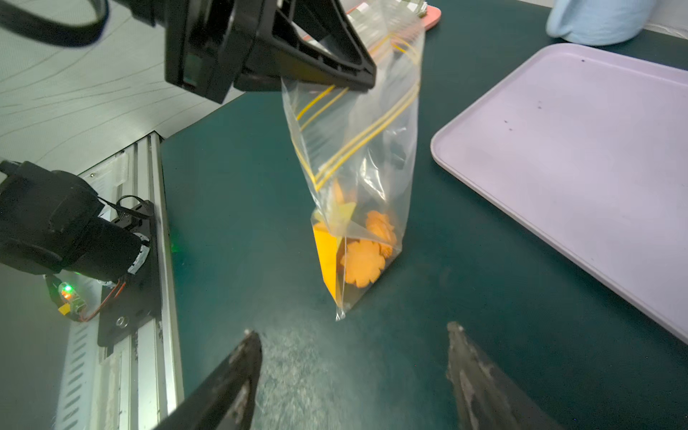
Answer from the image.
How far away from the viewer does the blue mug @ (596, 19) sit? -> 33.3 centimetres
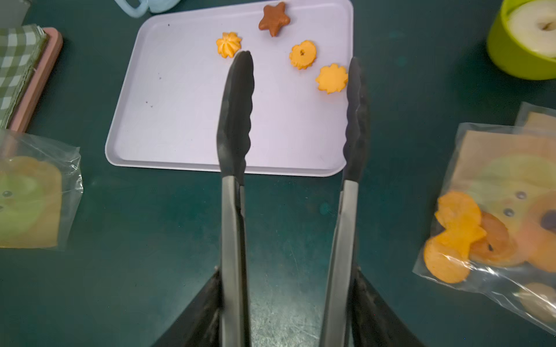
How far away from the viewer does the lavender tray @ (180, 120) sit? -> 31.9 centimetres
